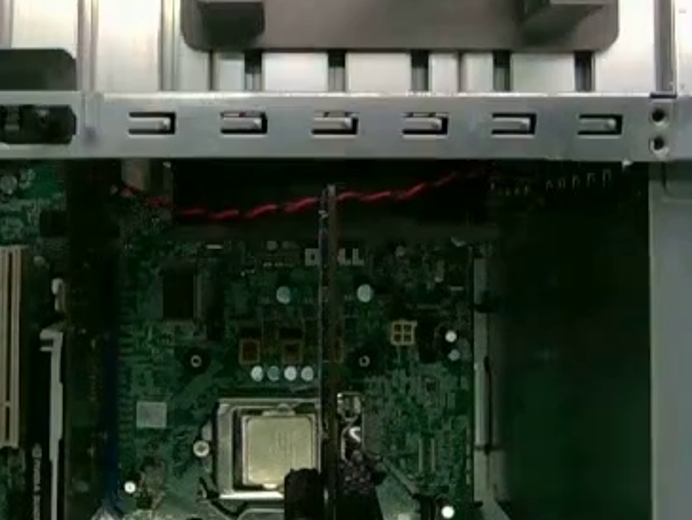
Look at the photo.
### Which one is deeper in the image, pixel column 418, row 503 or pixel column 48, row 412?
pixel column 418, row 503

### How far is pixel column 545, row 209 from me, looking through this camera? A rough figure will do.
28 centimeters

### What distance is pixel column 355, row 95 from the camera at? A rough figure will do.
18 centimeters

